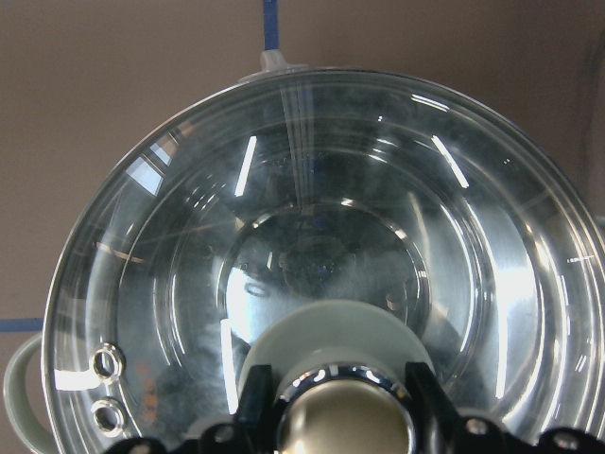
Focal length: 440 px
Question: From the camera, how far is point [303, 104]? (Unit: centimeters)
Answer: 19.3 cm.

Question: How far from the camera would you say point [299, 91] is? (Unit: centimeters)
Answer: 18.7 cm.

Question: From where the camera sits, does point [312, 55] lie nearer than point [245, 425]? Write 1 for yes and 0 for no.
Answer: 0

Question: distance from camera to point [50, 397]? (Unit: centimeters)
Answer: 18.8 cm.

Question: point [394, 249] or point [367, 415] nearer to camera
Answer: Point [367, 415].

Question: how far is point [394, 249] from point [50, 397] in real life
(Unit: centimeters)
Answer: 19.3 cm.

